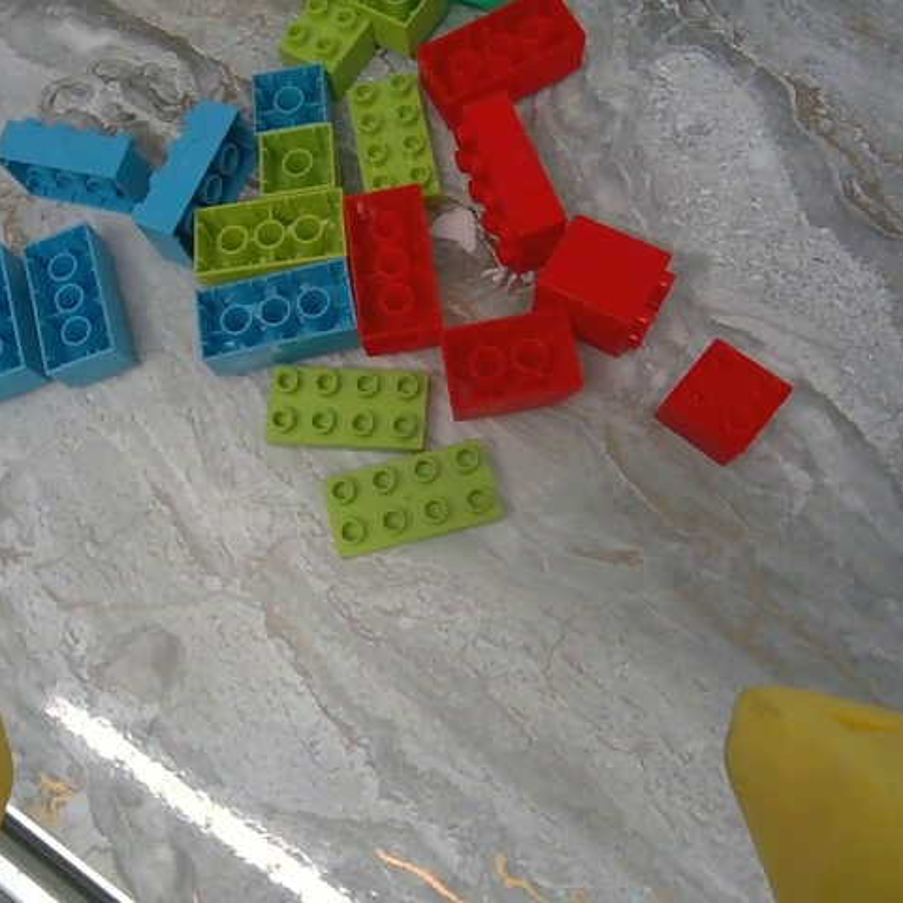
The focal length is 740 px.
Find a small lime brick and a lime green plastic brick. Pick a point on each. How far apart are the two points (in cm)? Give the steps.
Small lime brick: at (301, 160), depth: about 31.2 cm
Lime green plastic brick: at (435, 493), depth: about 27.7 cm
Offset across the image: about 15.0 cm
Depth offset = 31.2 - 27.7 = 3.5 cm
Straight-line distance = sqrt(offset across the image^2 + depth offset^2) = sqrt(15.0^2 + 3.5^2) = 15.4 cm
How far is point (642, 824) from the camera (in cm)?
24.6
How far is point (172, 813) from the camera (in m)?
0.27
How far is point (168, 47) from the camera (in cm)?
36.3
